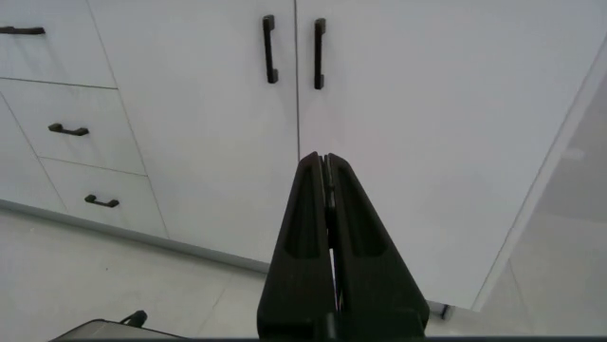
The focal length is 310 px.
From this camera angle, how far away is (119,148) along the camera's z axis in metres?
0.743

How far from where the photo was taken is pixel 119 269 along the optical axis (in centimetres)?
93.2

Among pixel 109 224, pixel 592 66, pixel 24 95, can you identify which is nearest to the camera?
pixel 592 66

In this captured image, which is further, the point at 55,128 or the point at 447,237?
the point at 55,128

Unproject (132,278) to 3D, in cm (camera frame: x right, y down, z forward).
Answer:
(-50.0, 30.9, 90.2)

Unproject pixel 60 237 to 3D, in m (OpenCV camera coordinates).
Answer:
(-0.830, 0.218, 1.052)

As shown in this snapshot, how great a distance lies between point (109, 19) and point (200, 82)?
7.85 inches

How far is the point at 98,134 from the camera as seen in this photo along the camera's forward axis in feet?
2.424

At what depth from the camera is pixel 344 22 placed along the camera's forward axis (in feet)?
1.473

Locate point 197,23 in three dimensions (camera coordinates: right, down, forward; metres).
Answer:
(-0.178, -0.250, 0.517)

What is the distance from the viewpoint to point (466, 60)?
0.430 meters

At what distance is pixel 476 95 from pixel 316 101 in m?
0.242

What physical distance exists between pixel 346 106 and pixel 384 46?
110 mm

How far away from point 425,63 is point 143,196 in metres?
0.733

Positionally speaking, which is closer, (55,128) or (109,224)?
(55,128)

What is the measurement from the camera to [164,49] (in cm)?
56.4

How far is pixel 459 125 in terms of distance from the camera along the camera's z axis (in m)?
0.478

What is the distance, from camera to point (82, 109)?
713 mm

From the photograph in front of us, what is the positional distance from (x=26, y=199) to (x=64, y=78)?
1.982 ft

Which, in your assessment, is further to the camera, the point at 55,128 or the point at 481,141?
the point at 55,128

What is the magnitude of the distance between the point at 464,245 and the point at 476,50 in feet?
1.172

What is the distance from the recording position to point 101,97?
0.674 m

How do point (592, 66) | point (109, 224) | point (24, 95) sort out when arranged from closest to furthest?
point (592, 66) < point (24, 95) < point (109, 224)
